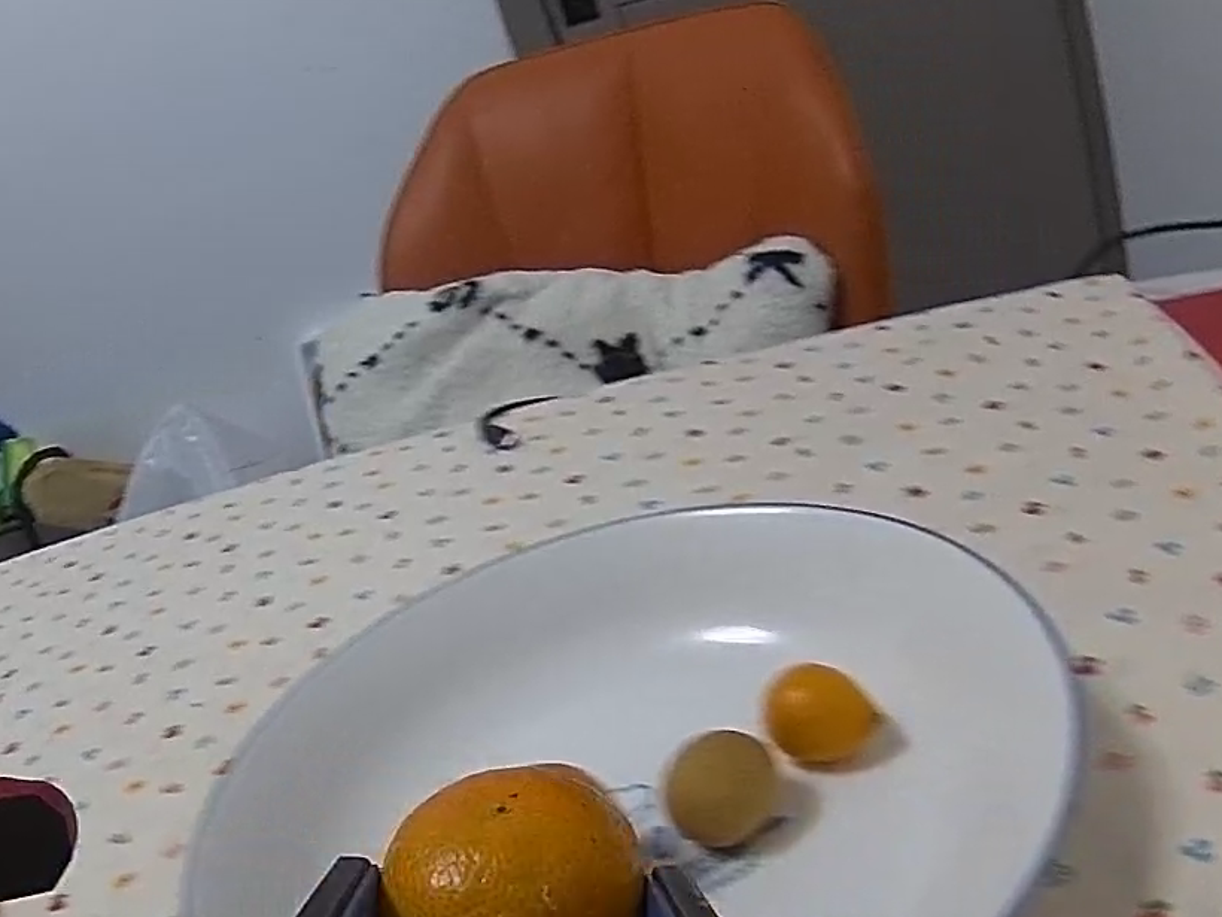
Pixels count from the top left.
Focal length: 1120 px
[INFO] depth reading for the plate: 320 mm.
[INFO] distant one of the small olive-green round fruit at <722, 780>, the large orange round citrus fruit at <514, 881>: The small olive-green round fruit.
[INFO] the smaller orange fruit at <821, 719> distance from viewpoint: 255 mm.
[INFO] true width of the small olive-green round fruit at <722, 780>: 25 mm.
